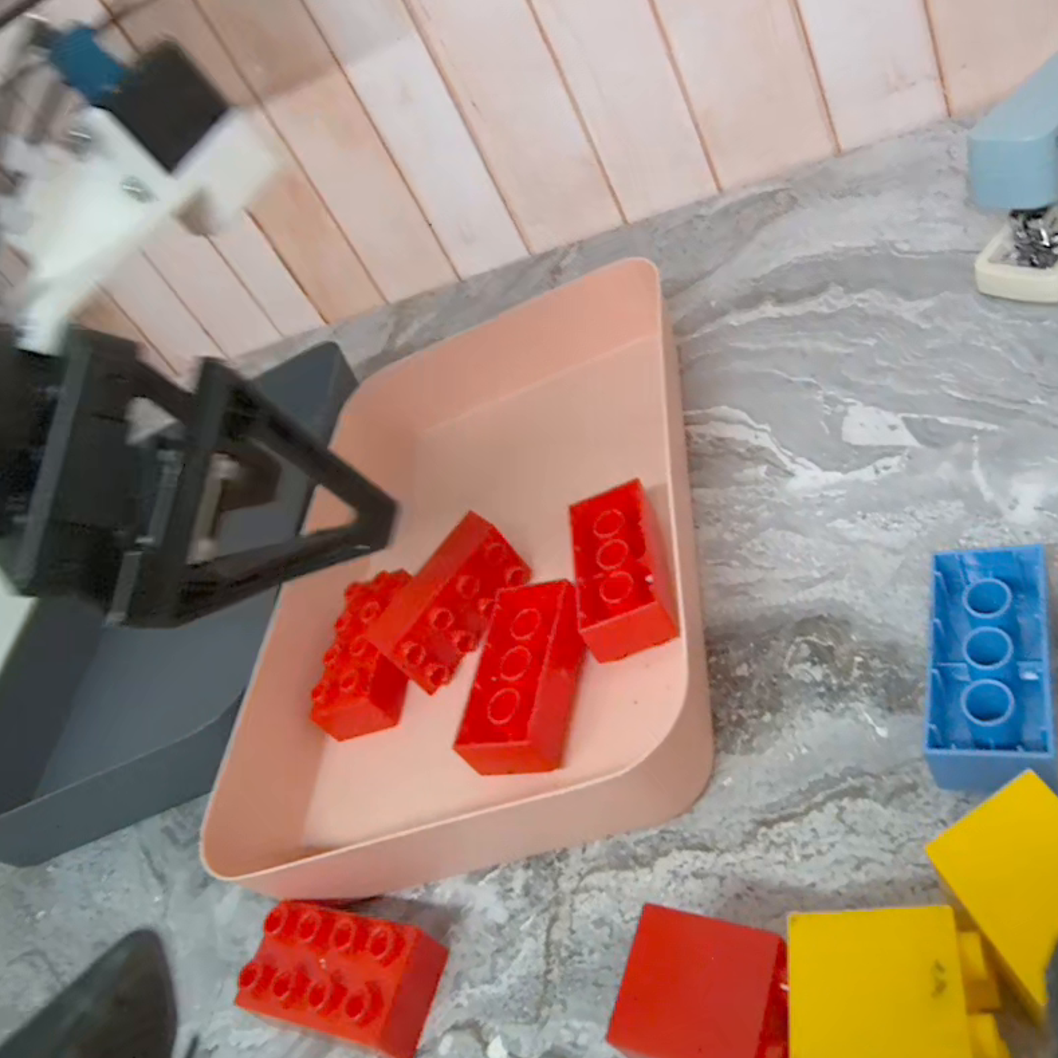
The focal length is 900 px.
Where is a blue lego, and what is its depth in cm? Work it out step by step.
Pixel: (987, 734)
Opposite edges: (929, 676), (1048, 668)
Apparent size = sqrt((1048 - 929)^2 + (676 - 668)^2) = 119 px
Physical size: about 3.2 cm
Distance from the camera = focal length * physical size / apparent size = 900 * 3.2 / 119 = 24.2 cm
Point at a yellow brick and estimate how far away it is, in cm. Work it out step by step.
Pixel: (899, 1046)
Opposite edges: (789, 1015), (990, 1011)
Apparent size = sqrt((990 - 789)^2 + (1015 - 1011)^2) = 201 px
Physical size: about 4.3 cm
Distance from the camera = focal length * physical size / apparent size = 900 * 4.3 / 201 = 19.3 cm
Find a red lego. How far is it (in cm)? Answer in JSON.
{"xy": [343, 974], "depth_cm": 28.1}
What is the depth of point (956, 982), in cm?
19.3
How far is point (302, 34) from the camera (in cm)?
58.6
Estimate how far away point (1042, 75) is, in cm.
35.5
